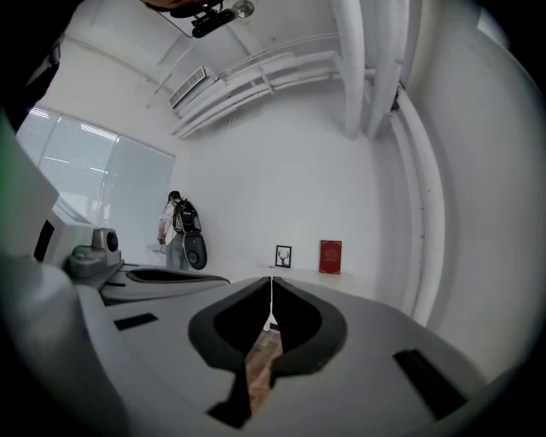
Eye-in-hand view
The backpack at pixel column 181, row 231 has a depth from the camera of 4.2 feet.
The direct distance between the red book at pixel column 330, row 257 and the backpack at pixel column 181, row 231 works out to 5.1 feet.
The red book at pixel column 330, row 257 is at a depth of 3.1 feet.
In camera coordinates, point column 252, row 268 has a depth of 4.3 feet.
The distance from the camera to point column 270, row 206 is 4.2 feet.
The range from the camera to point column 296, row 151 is 4.0 feet.
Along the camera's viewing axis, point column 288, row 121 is 4.3 feet out.
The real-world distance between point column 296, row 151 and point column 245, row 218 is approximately 2.9 feet.
